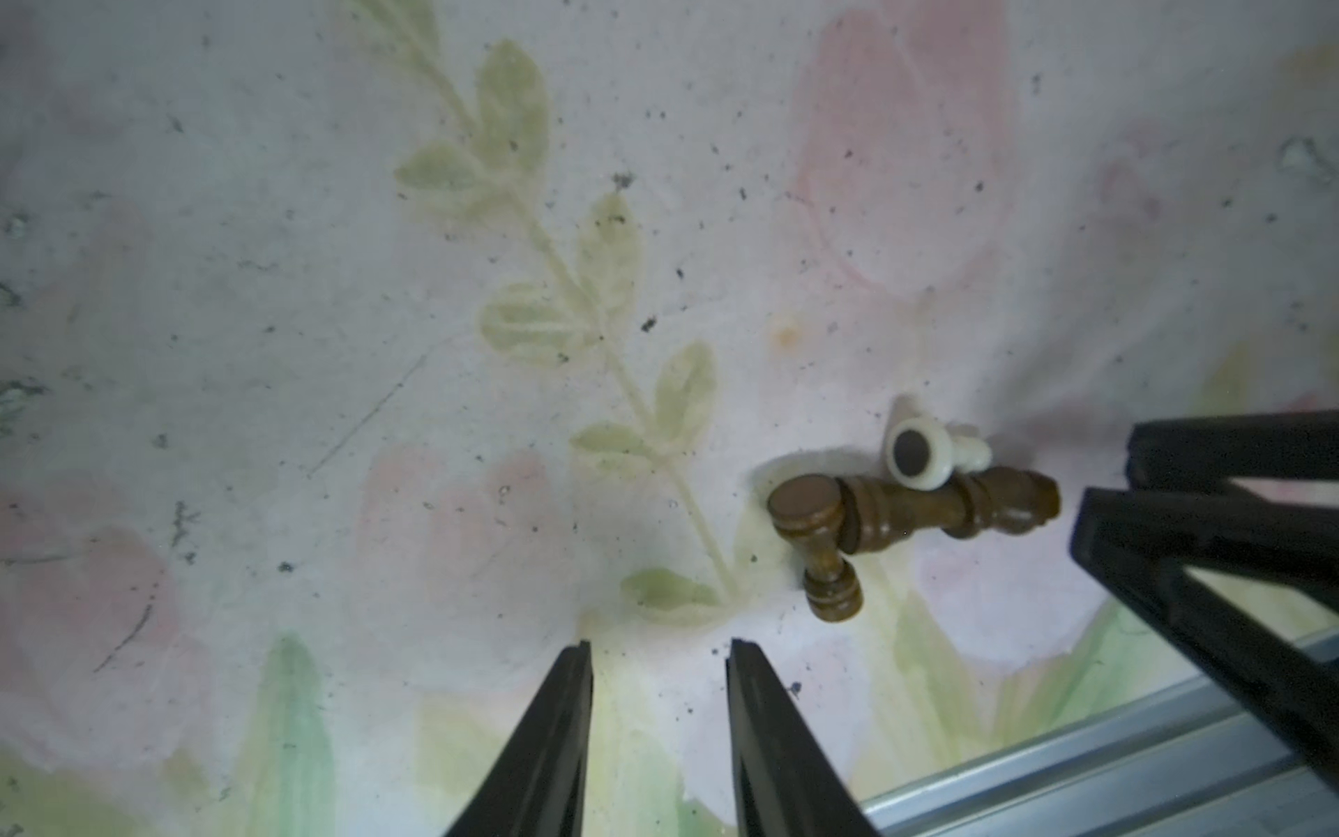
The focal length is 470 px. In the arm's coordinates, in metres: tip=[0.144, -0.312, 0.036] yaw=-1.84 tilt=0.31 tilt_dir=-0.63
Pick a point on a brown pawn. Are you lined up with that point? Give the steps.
Brown pawn: at (834, 515)
Spot straight below the gripper: (650, 598)
Error right in the picture ≈ 0.040 m
Error up in the picture ≈ 0.025 m
Picture right, in the arm's axes = (cos(yaw), sin(yaw)) = (cos(-1.84), sin(-1.84)) = (-0.266, -0.964)
Picture up, in the arm's axes = (-sin(yaw), cos(yaw)) = (0.964, -0.266)
Move = error right × picture right + error up × picture up = 0.040 × (-0.266, -0.964) + 0.025 × (0.964, -0.266) = (0.013, -0.045) m
Target = tip + move = (0.144, -0.312) + (0.013, -0.045) = (0.157, -0.357) m
Distance to move = √(0.013² + (-0.045)²) = 0.047 m
Lined up (within 0.02 m)? 0.047 ≥ 0.02, so no
